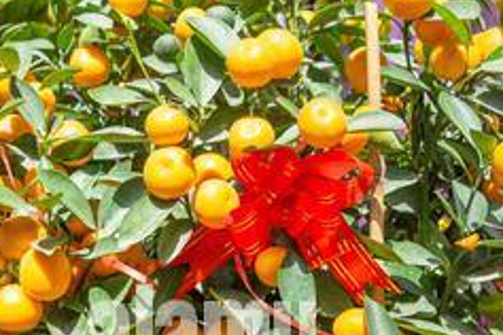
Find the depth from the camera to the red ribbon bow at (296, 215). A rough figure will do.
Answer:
107 centimeters
